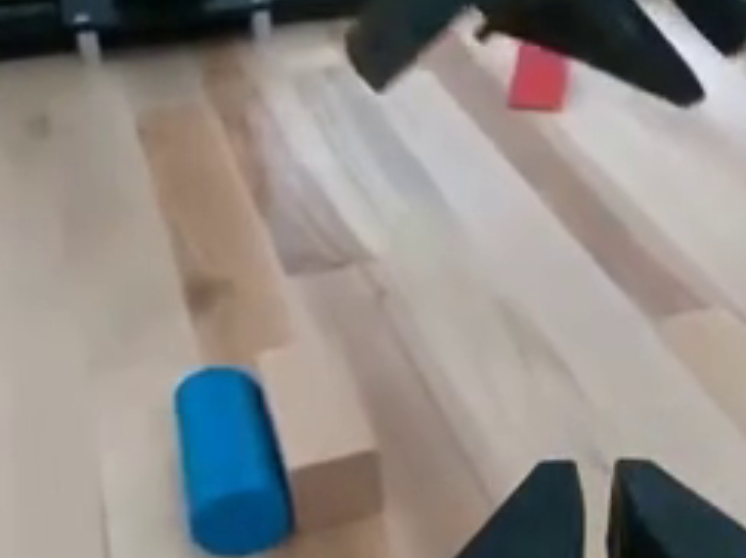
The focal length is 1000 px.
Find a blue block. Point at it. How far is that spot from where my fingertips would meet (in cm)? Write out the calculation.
Where the fingertips would meet: at (602, 505), depth ~ 10.9 cm
Blue block: at (228, 449), depth ~ 31.2 cm
Forward = object depth - fingertip depth = 31.2 - 10.9 = 20.3 cm
Right of the fingertips ~ -9.7 cm
Down from the fingertips ~ 1.7 cm
Straight-line distance = sqrt(forward**2 + right**2 + down**2) = sqrt(20.3**2 + (-9.7)**2 + 1.7**2) = 22.6 cm
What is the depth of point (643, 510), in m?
0.09
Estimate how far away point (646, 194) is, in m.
0.50
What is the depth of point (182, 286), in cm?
42.8
